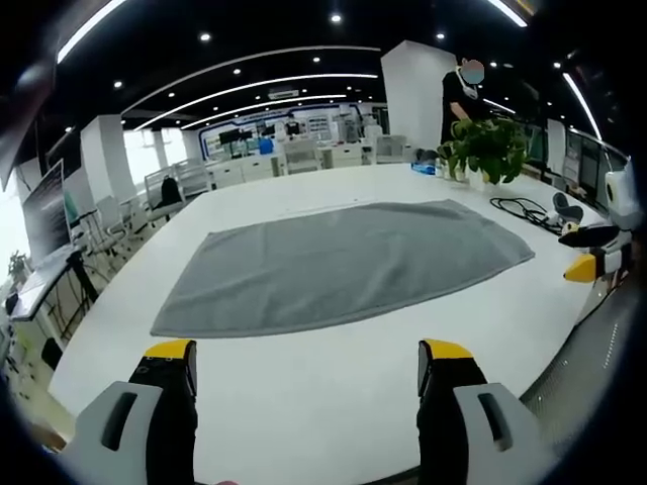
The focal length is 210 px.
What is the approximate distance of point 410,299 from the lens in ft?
0.835

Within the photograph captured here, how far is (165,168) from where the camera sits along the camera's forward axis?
7.287 ft

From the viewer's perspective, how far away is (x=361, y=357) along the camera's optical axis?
19.6cm

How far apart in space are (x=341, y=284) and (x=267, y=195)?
1.910 feet

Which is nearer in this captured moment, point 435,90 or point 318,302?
point 318,302

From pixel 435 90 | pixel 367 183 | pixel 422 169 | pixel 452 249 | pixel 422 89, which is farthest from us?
pixel 422 89

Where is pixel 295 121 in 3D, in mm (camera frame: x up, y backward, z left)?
(3630, -5484, 635)

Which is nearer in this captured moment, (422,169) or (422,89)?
(422,169)

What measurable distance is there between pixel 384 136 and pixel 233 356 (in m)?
2.949

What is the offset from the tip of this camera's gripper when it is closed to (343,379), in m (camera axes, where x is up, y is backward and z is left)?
(-0.077, -0.052, -0.027)

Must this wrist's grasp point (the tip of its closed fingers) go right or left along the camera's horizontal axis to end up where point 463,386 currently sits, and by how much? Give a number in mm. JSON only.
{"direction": "right", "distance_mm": 60}

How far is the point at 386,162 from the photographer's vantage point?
264.5 centimetres

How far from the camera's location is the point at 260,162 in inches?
100.31

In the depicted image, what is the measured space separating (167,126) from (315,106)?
483.6 centimetres

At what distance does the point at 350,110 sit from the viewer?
18.264 ft

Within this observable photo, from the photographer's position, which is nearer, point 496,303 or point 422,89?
point 496,303

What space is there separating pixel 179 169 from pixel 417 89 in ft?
12.464

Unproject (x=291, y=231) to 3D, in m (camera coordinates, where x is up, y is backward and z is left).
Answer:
(0.032, -0.469, 0.057)

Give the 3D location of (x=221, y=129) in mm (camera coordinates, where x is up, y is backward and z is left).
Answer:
(3692, -5589, 3029)

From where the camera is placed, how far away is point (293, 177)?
1034mm

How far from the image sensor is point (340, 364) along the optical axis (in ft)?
0.630

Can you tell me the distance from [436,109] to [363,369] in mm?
3439

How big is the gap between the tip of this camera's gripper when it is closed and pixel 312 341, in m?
0.112

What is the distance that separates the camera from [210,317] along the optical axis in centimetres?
26.2

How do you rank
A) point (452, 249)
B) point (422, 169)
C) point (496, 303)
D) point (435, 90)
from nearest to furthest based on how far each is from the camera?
point (496, 303)
point (452, 249)
point (422, 169)
point (435, 90)

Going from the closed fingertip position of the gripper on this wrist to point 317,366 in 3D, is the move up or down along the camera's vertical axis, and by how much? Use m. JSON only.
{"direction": "down", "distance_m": 0.071}

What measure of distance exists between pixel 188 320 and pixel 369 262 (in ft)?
0.965
